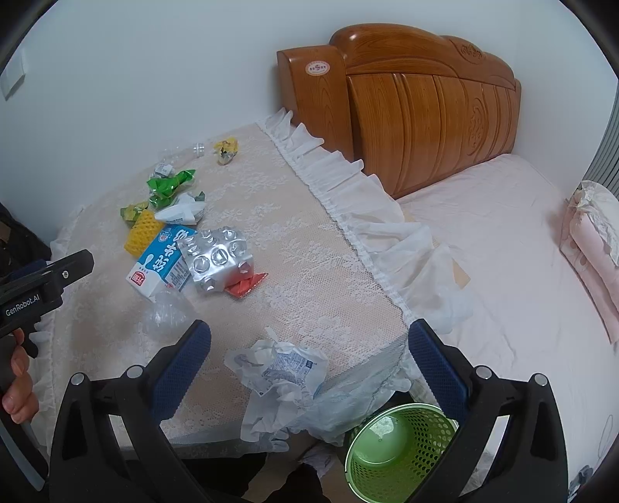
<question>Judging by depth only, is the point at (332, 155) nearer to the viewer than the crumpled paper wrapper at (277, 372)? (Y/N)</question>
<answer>N</answer>
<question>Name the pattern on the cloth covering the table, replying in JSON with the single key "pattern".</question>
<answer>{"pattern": "floral lace"}</answer>
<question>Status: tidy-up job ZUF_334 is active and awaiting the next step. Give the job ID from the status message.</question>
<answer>ZUF_334</answer>
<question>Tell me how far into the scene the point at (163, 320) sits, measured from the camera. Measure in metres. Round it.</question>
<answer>approx. 0.21 m</answer>
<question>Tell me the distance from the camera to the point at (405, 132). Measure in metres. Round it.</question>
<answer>approx. 0.57 m</answer>
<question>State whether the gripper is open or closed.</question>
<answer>It is open.</answer>
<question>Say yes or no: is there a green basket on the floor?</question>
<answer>Yes, there is.</answer>
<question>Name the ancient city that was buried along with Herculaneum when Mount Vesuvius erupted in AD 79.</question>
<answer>The city of Pompeii was buried by the eruption.</answer>
